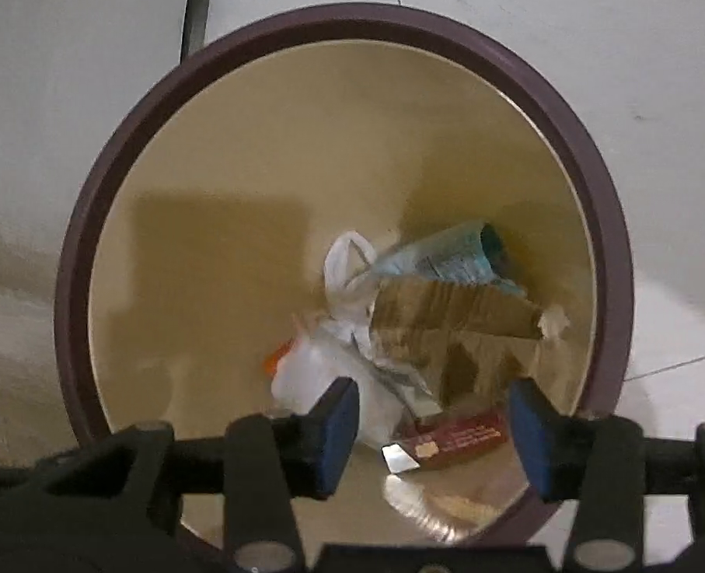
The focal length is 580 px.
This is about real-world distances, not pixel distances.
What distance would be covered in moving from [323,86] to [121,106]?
0.257 m

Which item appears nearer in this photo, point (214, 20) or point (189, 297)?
point (189, 297)

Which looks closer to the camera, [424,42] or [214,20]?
[424,42]

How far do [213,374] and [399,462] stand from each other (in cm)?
14.2

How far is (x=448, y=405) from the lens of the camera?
38.8 centimetres

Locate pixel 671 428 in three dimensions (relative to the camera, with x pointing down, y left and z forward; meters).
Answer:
(0.112, -0.237, 0.383)

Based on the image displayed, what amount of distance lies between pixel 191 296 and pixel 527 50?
1.169 ft

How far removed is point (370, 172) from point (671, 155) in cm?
25.5

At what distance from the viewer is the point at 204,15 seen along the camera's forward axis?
0.582 m

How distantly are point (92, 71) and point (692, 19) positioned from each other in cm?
52.8

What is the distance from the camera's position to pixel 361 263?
0.460 meters

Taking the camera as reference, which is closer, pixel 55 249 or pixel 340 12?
pixel 340 12

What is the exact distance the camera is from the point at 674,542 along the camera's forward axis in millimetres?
350

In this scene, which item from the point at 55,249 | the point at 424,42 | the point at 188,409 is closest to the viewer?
the point at 424,42

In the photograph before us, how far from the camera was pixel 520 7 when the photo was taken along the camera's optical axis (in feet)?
1.565

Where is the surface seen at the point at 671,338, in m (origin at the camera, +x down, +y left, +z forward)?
(0.043, -0.241, 0.393)

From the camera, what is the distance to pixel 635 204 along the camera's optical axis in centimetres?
41.8

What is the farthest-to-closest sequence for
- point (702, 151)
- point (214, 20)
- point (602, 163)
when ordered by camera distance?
1. point (214, 20)
2. point (702, 151)
3. point (602, 163)

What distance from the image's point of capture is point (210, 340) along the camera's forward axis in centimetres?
34.7

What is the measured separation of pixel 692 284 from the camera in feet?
1.293

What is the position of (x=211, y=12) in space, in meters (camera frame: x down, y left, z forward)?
(-0.303, 0.168, 0.588)

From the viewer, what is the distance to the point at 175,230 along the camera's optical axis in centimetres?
30.2

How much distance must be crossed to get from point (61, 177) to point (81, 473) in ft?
1.162
